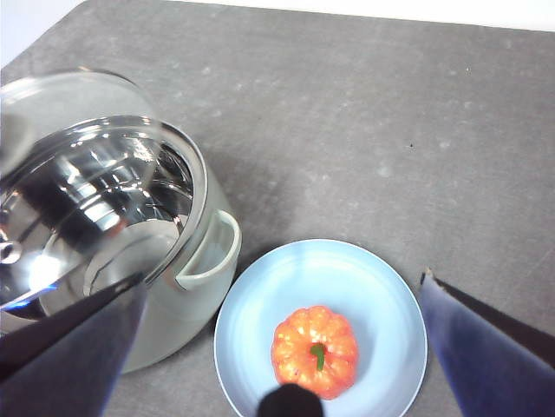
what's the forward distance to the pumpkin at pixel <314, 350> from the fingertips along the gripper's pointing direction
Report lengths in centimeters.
14.7 centimeters.
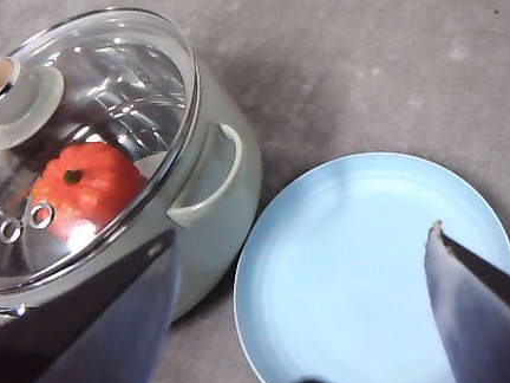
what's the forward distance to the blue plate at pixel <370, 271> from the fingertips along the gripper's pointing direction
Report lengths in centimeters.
21.9 centimeters.
